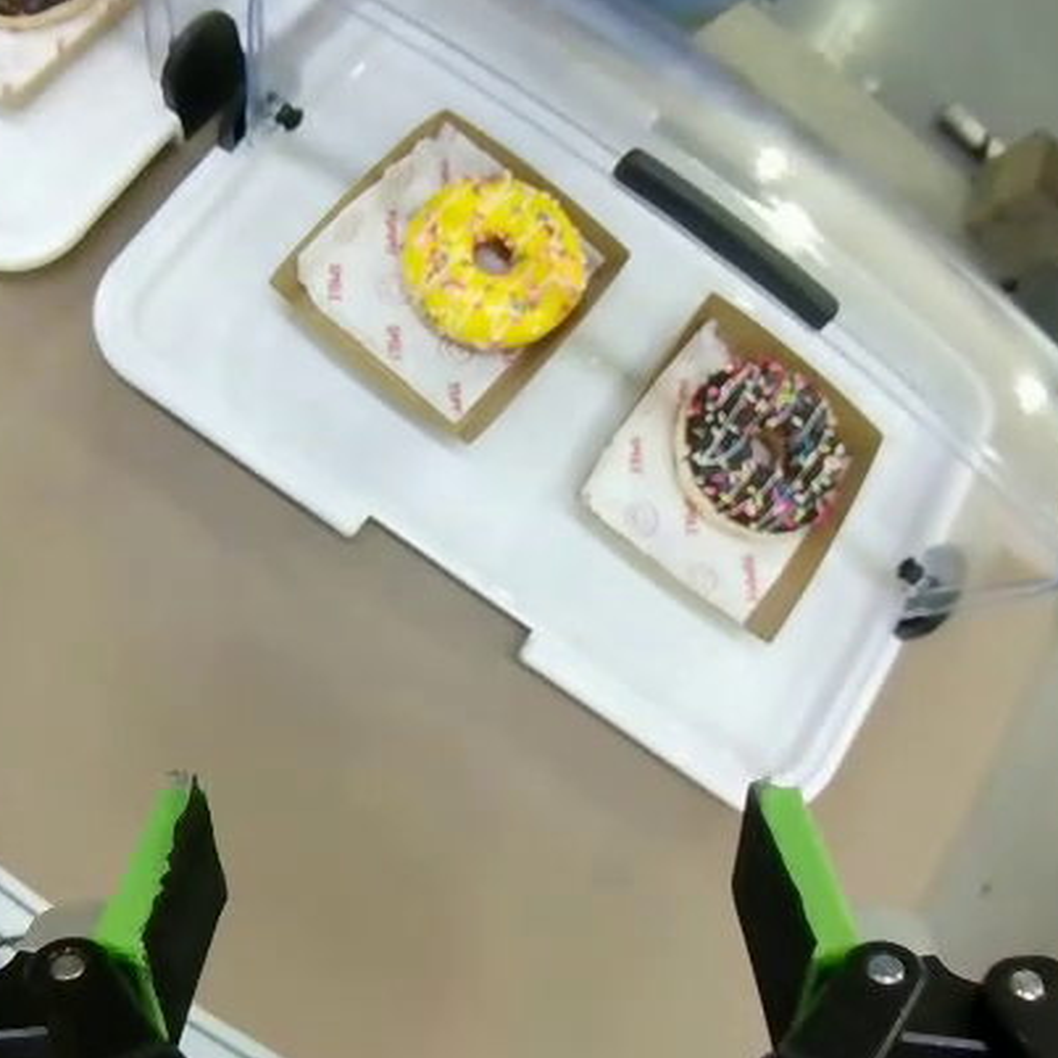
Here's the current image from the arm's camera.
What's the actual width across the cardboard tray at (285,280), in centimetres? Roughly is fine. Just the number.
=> 14
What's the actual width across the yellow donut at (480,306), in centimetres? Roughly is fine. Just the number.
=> 9
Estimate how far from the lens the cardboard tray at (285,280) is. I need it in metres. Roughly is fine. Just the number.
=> 0.46
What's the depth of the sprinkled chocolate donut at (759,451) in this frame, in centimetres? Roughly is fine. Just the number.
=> 49
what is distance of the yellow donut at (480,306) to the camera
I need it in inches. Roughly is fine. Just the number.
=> 18
